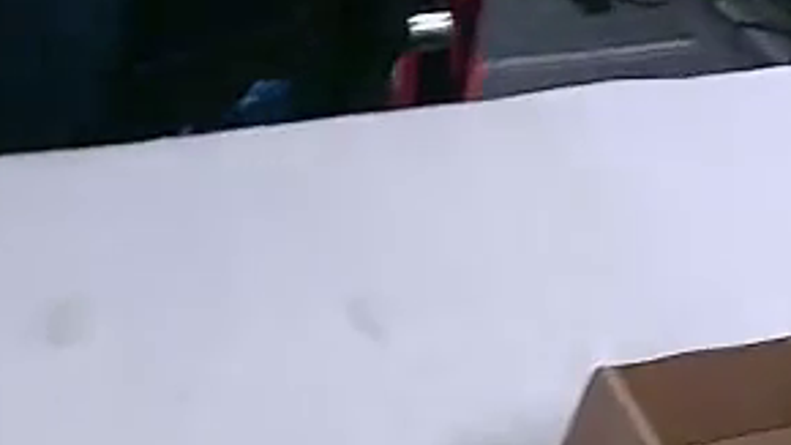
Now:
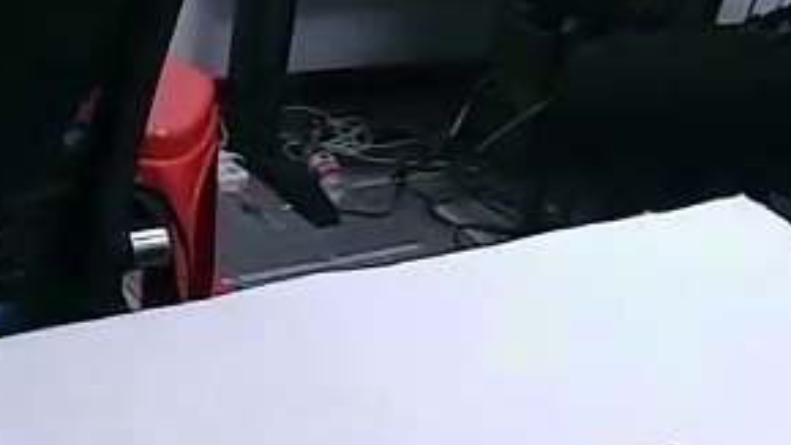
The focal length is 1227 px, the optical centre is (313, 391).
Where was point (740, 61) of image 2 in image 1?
out of view
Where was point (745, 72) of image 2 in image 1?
out of view
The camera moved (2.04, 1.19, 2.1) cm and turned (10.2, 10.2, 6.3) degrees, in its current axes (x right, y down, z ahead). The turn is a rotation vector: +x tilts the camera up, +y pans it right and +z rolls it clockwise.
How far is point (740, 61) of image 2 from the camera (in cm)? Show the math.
In image 1: out of view, so can't triangulate
Estimated depth ≈ 174.7 cm
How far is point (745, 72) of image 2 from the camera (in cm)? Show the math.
In image 1: out of view, so can't triangulate
Estimated depth ≈ 174.1 cm
